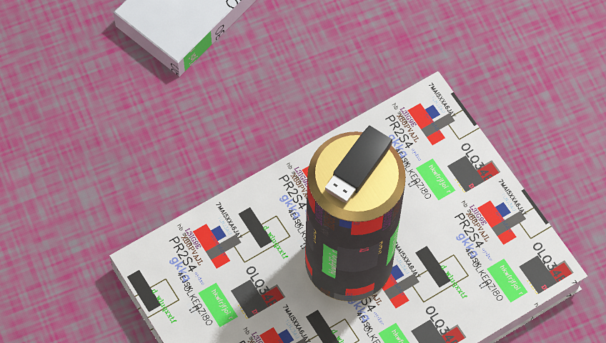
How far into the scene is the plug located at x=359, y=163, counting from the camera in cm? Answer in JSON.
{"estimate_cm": 96.9}

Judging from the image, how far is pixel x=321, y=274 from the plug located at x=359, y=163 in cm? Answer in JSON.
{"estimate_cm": 11.3}

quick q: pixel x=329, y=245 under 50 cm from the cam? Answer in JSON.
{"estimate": false}

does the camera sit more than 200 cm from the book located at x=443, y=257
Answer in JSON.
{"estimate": false}

